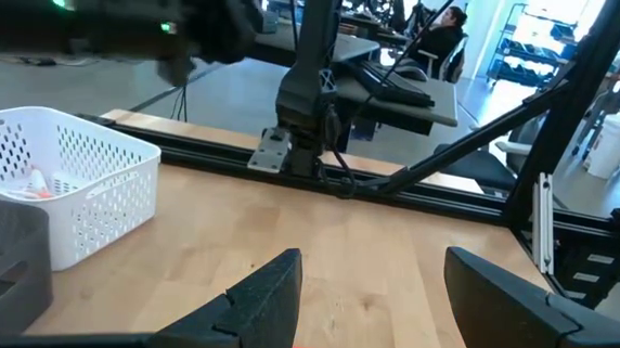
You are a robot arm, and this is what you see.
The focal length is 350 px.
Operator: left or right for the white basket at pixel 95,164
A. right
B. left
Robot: B
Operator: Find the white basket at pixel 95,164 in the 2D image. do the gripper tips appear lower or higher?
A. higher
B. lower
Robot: B
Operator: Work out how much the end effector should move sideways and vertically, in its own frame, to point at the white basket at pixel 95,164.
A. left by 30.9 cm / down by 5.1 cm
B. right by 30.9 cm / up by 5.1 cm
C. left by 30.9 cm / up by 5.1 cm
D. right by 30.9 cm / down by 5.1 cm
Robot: A
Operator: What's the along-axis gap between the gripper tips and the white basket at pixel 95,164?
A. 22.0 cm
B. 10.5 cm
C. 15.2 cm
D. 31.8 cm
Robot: D
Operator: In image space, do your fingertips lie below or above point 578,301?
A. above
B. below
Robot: A
